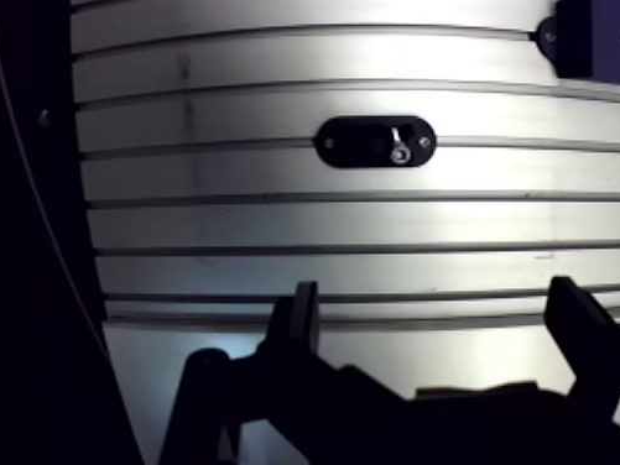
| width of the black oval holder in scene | 4.5 centimetres |
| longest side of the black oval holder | 10.6 centimetres |
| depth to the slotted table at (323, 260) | 44.5 centimetres |
